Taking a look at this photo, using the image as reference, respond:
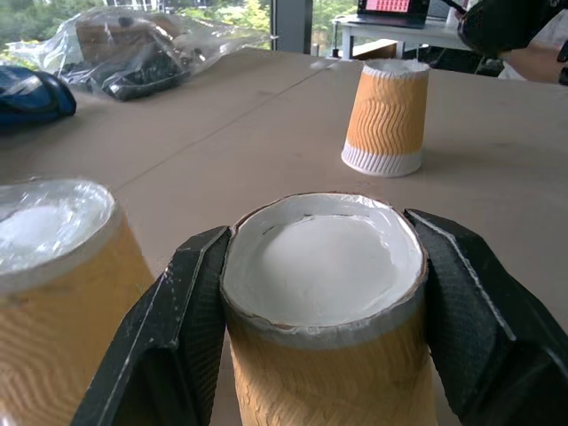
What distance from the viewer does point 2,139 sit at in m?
0.37

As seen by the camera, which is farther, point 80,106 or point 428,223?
point 80,106

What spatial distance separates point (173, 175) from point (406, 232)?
10.02 inches

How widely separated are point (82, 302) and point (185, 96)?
433mm

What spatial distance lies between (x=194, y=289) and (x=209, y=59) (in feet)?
1.93

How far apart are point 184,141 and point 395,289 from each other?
0.33 metres

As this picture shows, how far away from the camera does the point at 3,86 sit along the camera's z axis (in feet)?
1.14

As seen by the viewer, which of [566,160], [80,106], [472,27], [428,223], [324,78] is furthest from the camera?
[324,78]

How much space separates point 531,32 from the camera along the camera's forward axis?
201mm

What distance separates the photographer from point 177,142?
0.36 m

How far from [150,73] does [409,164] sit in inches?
14.69

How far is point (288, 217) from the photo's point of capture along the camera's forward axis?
107 millimetres

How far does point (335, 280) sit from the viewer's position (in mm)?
83

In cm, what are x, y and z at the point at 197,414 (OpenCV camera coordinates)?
(-1.7, 3.8, 6.6)

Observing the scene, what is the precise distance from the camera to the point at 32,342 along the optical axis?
10.7cm

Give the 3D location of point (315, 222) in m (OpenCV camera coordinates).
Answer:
(0.009, 0.002, 0.104)

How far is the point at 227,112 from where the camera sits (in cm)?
43.3

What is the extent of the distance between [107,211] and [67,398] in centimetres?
6.6

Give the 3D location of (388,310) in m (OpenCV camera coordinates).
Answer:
(0.021, 0.019, 0.070)

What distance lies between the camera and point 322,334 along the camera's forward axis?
0.07 metres

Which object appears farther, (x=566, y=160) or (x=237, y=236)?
(x=566, y=160)

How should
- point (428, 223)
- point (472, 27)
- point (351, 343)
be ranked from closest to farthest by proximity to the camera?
point (351, 343)
point (428, 223)
point (472, 27)

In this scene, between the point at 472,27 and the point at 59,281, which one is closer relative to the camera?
the point at 59,281
